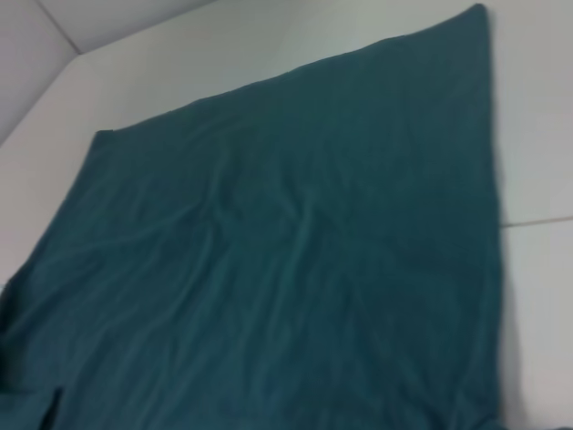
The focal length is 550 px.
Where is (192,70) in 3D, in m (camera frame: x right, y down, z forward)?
(-0.137, -0.212, 0.815)

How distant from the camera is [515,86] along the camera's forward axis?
462 mm

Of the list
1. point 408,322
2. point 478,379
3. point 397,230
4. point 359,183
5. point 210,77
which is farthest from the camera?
point 210,77

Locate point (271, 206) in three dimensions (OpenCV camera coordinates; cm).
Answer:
(-1.4, -0.8, 50.4)

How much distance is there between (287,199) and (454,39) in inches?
9.29

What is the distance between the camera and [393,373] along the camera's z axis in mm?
332

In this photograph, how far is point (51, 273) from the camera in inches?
23.34

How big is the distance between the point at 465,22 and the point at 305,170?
0.228 metres

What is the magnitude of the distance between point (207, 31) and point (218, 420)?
68.6cm

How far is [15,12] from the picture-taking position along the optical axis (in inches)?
41.15

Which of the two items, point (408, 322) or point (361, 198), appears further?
point (361, 198)

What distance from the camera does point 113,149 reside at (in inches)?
29.27

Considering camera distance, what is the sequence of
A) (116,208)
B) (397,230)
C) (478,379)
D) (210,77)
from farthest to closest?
(210,77), (116,208), (397,230), (478,379)

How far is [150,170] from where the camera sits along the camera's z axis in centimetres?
65.7

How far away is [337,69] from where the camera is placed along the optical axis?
0.617m

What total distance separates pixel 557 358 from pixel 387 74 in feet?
1.139

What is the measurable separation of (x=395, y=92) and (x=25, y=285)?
43.5 centimetres

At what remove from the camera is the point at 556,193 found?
14.56 inches

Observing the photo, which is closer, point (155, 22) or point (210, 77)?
point (210, 77)

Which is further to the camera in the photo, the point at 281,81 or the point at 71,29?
the point at 71,29

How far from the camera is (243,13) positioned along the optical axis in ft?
2.869

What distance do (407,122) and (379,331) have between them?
215 mm

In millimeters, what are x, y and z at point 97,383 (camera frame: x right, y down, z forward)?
(-151, 135, 449)
